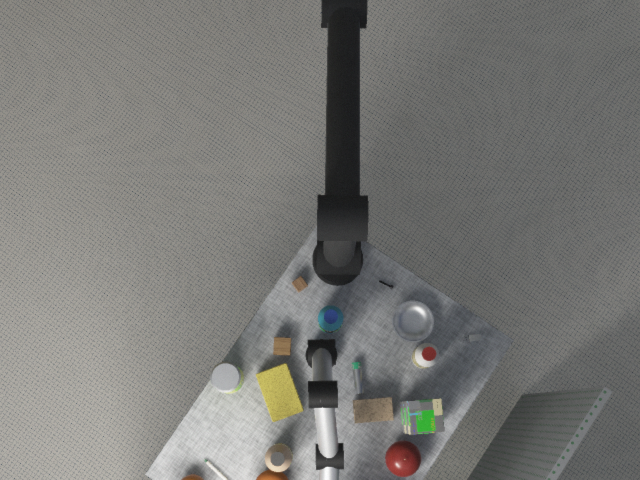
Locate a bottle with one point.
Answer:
[330,319]

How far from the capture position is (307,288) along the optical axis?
2.64 meters

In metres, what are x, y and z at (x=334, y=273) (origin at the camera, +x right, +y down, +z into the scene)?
(0.031, 0.073, 2.531)

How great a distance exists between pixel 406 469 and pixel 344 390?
22.6 cm

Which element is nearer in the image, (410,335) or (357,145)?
(357,145)

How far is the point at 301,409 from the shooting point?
256.0 cm

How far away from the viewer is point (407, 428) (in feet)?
8.05

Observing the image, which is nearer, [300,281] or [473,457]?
[300,281]

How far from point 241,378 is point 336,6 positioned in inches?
31.96

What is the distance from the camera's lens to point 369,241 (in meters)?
3.58

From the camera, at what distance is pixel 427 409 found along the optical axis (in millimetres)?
2385

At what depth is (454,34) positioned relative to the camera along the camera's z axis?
367.8 cm

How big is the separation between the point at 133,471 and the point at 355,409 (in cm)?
115.4

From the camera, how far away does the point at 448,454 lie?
137.20 inches

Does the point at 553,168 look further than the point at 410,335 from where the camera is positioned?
Yes

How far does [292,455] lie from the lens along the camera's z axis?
253.7cm

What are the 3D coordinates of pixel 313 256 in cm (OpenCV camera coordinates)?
(-1.5, 3.7, 261.7)

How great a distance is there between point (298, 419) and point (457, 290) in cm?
109.7
